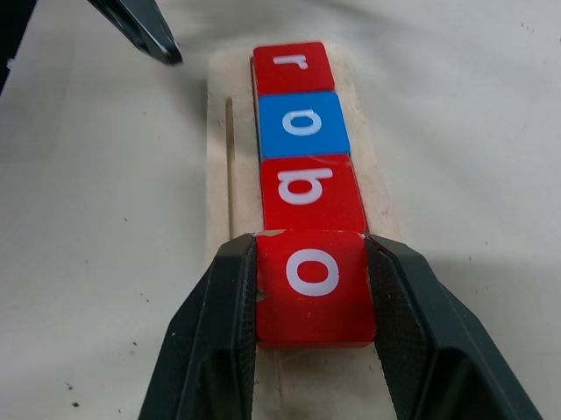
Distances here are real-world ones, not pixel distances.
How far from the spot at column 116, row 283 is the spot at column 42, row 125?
Around 79 mm, point to point.
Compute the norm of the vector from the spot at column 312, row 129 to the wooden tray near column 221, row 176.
35 mm
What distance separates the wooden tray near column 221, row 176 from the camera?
I'd estimate 119 mm.
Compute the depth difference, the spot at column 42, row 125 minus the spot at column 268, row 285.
I'd say 50 mm.
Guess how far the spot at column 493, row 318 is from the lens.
Roughly 99 mm from the viewpoint.
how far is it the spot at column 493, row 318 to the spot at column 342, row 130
They're about 74 mm apart.
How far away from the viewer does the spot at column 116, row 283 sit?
Close to 105 mm.
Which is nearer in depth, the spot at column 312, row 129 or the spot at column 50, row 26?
The spot at column 312, row 129 is nearer.
